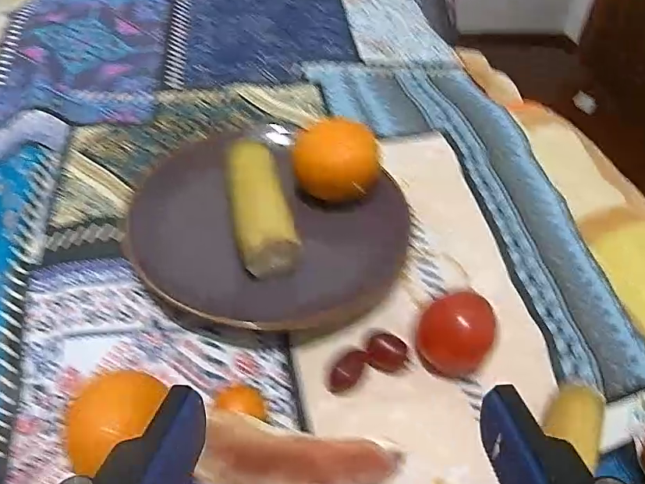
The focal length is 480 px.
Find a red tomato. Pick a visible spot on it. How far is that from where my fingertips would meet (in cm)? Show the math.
Where the fingertips would meet: at (344, 393), depth ≈ 13.1 cm
Red tomato: at (454, 341), depth ≈ 25.9 cm
Ahead = object depth - fingertip depth = 25.9 - 13.1 = 12.8 cm
Right of the fingertips ≈ 6.1 cm
Down from the fingertips ≈ 0.6 cm
Straight-line distance = √(ahead² + right² + down²) = √(12.8² + 6.1² + 0.6²) = 14.2 cm
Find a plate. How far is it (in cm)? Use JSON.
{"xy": [181, 242], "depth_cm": 29.7}
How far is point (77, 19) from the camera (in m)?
0.440
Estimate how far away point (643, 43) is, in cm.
158.0
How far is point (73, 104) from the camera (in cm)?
37.6
